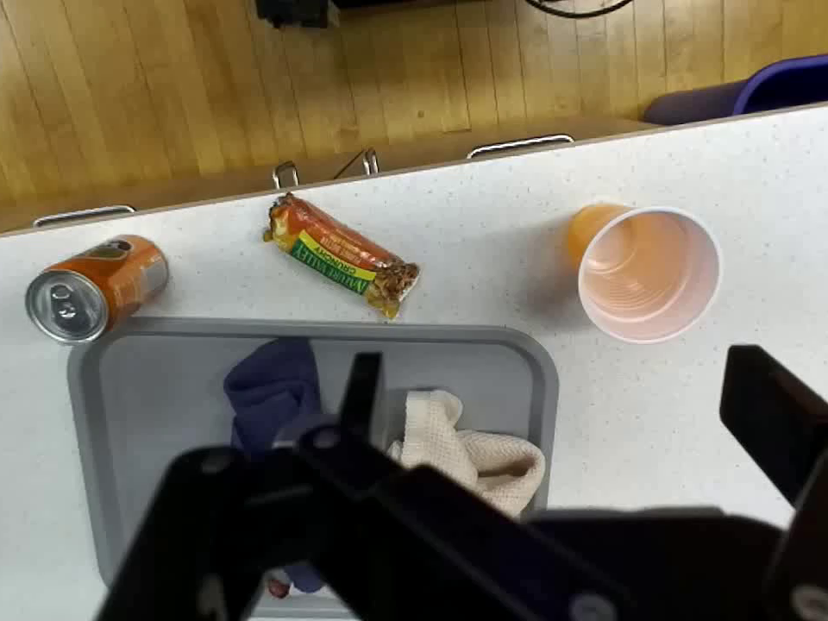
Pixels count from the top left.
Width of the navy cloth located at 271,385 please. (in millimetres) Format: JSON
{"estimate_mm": 72}

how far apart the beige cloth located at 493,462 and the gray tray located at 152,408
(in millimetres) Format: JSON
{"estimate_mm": 304}

